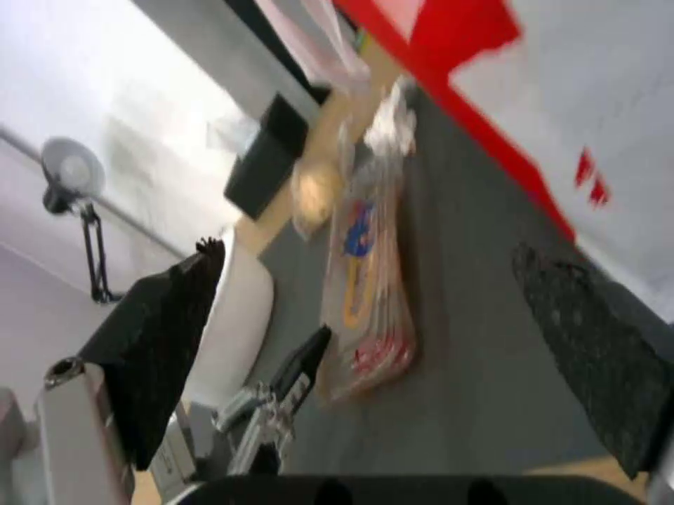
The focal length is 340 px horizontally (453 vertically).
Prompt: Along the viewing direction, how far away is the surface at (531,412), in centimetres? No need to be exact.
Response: 20 centimetres

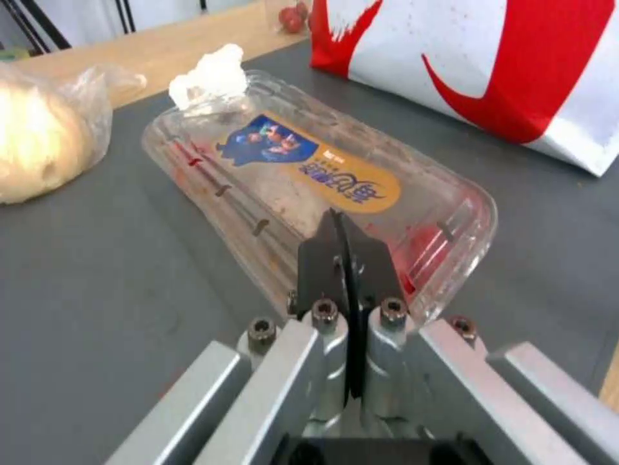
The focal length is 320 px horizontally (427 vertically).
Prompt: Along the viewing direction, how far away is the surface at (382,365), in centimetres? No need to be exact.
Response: 9 centimetres

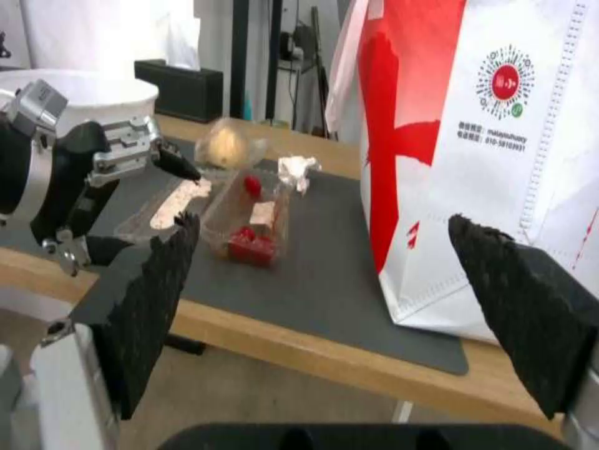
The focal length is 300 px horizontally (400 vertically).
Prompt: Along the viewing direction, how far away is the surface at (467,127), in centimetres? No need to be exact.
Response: 27 centimetres

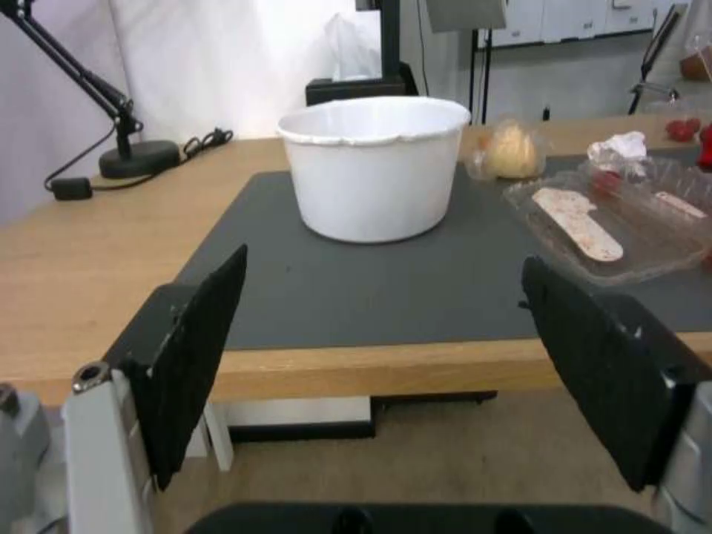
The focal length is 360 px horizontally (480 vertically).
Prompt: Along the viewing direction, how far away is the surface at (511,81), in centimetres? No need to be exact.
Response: 340 centimetres

